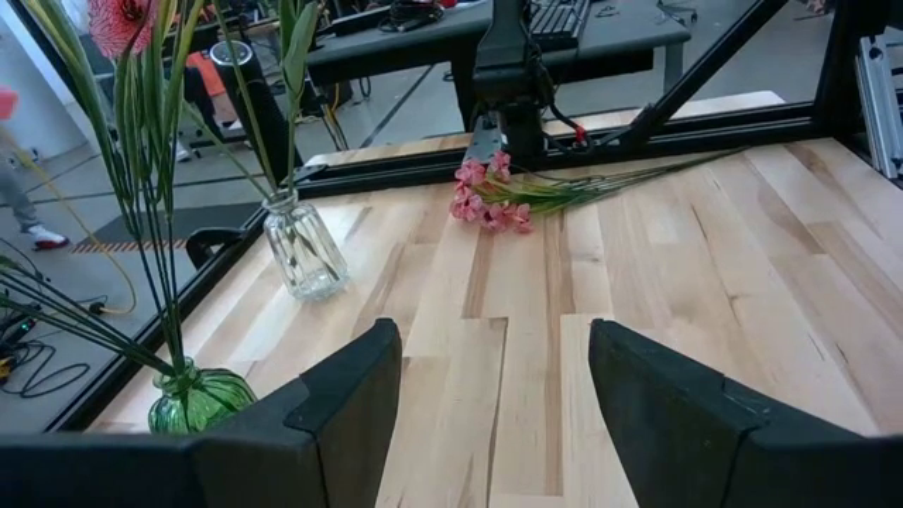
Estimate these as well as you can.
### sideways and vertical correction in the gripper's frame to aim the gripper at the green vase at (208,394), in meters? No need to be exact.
left: 0.18 m, then down: 0.14 m

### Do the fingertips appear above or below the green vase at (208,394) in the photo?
above

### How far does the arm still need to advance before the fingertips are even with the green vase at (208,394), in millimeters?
170 mm

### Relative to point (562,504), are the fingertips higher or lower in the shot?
higher

